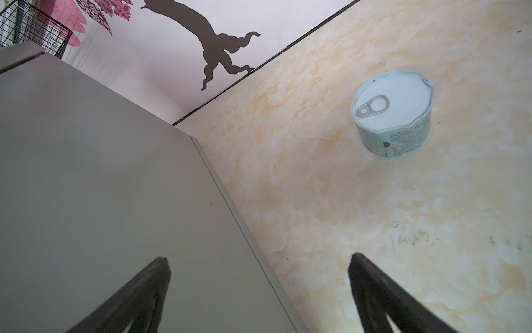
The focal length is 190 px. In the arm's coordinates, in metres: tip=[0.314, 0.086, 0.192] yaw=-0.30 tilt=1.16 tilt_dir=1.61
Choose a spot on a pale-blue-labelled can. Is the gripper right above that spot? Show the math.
Pale-blue-labelled can: pixel (393, 123)
Where the gripper would land: (350, 276)
Gap right in the picture ≈ 0.092 m
Gap up in the picture ≈ 0.123 m
Picture right, in the arm's axes = (cos(yaw), sin(yaw)) = (cos(-0.30), sin(-0.30)) = (0.955, -0.296)
Picture up, in the arm's axes = (-sin(yaw), cos(yaw)) = (0.296, 0.955)
Move = gap right · picture right + gap up · picture up = 0.092 · (0.955, -0.296) + 0.123 · (0.296, 0.955) = (0.124, 0.090) m
Goal = tip + move = (0.314, 0.086) + (0.124, 0.090) = (0.438, 0.176) m
Length of the move = √(0.124² + 0.090²) = 0.153 m
Lined up (within 0.02 m)? 0.153 ≥ 0.02, so no
